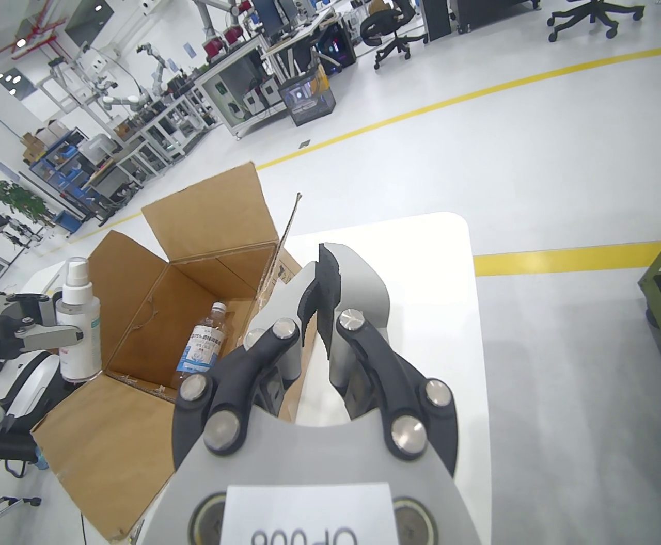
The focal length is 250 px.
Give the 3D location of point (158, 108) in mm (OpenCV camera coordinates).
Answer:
(-2576, -2397, 3745)

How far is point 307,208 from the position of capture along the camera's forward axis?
6.060 feet

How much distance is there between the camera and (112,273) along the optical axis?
44.1 cm

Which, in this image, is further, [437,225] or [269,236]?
[437,225]

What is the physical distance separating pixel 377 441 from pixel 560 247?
1.257 meters

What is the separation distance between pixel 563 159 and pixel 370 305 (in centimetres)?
164.2

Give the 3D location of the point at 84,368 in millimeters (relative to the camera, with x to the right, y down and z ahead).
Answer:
(-271, 122, 265)

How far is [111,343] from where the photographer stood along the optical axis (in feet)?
1.396

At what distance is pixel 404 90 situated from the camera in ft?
7.555

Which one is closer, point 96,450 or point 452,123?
point 96,450

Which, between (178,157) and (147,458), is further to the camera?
(178,157)

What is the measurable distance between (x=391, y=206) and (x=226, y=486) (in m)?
1.529

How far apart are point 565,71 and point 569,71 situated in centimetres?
2.6

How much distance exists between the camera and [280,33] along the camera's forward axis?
8.864 ft

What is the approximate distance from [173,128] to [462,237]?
487.1cm

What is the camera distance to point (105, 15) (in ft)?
13.058

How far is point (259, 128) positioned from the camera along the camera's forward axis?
3511 millimetres

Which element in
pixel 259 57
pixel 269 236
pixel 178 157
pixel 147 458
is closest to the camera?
pixel 147 458

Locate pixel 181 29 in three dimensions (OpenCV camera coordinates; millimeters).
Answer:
(-2457, -4052, 4025)

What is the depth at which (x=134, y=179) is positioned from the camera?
400.8 cm

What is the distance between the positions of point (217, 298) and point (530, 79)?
2.416 metres

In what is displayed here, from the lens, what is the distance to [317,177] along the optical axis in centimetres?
203.8

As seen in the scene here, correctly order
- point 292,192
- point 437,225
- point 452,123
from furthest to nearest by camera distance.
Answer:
point 292,192 > point 452,123 > point 437,225
